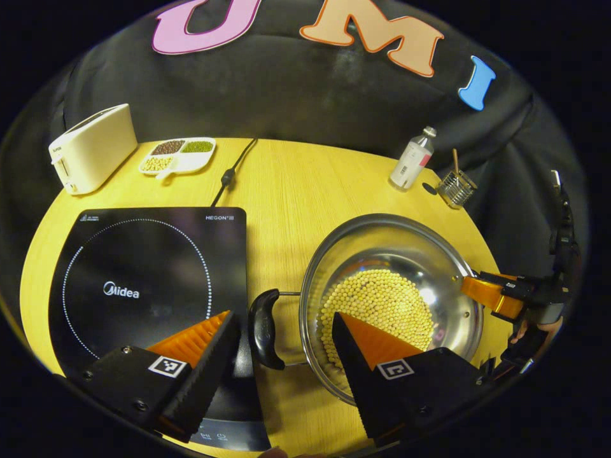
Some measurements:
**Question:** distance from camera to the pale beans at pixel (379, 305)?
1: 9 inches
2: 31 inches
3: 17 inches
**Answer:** 1

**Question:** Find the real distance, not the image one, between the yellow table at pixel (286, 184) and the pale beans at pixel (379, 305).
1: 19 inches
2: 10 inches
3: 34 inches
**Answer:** 2

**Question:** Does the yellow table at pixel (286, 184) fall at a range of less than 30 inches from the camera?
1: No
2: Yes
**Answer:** 2

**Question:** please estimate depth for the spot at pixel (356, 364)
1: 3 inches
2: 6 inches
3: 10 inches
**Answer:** 1

